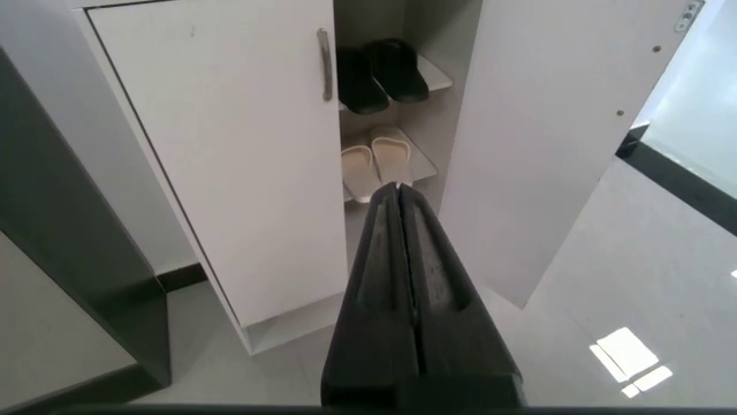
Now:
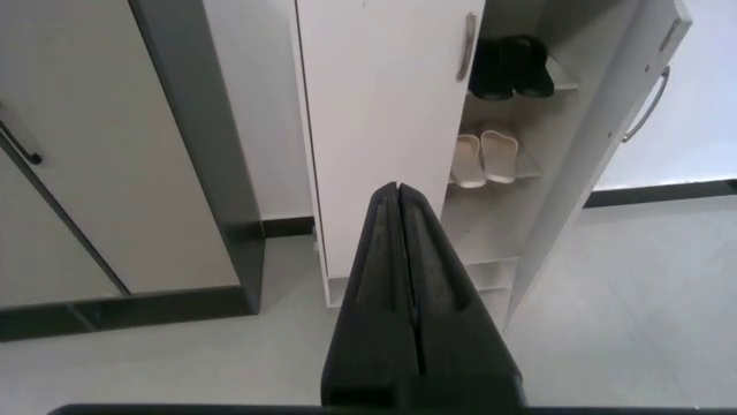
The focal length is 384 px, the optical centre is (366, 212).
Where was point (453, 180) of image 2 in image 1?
[351, 197]
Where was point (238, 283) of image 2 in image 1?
[134, 361]
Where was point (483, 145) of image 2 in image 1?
[375, 154]
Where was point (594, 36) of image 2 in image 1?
[456, 33]
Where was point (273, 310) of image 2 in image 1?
[188, 376]
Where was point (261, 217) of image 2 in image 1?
[155, 272]
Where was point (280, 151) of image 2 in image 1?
[157, 198]
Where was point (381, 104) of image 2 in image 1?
[244, 140]
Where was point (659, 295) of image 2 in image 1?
[565, 261]
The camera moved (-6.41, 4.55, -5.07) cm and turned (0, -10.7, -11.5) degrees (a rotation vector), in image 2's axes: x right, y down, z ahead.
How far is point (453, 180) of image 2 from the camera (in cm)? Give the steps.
Match in image 1: (351, 197)
Lens distortion: small
Without the rotation = (351, 197) rotated by (0, 10.7, 11.5) degrees = (426, 201)
Parallax in x = 426 - 453 = -27 px
Pixels from centre = 426 - 366 = 60 px
Depth = (focal length * move right - pixels from centre * move ahead) / parallax = (384 * (-6.41) - 60 * (-5.07)) / (-27) = (-2461.44 - (-304.2)) / (-27) = -2157.24 / (-27) = 79.9 cm
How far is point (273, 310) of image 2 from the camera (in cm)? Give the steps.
Match in image 1: (188, 376)
Lens distortion: small
Without the rotation = (188, 376) rotated by (0, 10.7, 11.5) degrees = (242, 335)
Parallax in x = 242 - 273 = -31 px
Pixels from centre = 242 - 366 = -124 px
Depth = (focal length * move right - pixels from centre * move ahead) / parallax = (384 * (-6.41) - (-124) * (-5.07)) / (-31) = (-2461.44 - 628.68) / (-31) = -3090.12 / (-31) = 99.7 cm
